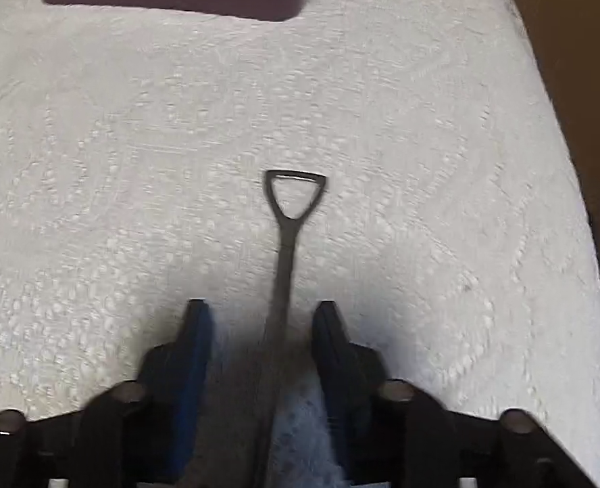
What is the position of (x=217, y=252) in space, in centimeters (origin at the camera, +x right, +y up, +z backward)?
(-2.8, -0.3, -13.9)

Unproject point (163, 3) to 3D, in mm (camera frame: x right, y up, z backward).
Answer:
(-75, 134, -197)

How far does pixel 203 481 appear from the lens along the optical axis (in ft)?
0.346

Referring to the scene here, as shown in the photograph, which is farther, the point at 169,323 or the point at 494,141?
the point at 494,141

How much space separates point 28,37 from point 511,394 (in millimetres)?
296

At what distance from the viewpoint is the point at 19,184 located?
0.142 meters

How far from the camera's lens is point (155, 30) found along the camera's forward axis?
0.625ft

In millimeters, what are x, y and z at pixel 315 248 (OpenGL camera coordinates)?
(5, -2, -143)

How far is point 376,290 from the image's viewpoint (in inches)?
5.44

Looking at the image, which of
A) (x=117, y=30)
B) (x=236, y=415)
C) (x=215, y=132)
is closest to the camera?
(x=236, y=415)

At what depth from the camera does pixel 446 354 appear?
13.0 centimetres

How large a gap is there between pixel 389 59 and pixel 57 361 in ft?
0.647

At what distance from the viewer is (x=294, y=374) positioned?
12.3 centimetres

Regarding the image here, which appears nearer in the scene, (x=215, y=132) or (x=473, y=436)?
(x=473, y=436)

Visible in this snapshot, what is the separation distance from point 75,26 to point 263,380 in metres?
0.214

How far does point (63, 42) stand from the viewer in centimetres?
18.3

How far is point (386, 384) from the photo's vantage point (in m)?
0.086

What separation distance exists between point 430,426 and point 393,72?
0.168 meters

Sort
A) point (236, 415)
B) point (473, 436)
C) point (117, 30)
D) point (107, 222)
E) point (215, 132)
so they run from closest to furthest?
point (473, 436)
point (236, 415)
point (107, 222)
point (215, 132)
point (117, 30)

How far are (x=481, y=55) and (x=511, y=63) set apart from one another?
0.070 ft

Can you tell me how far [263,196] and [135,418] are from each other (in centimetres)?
9.5

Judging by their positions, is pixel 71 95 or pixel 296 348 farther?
pixel 71 95

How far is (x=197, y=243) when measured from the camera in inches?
5.48
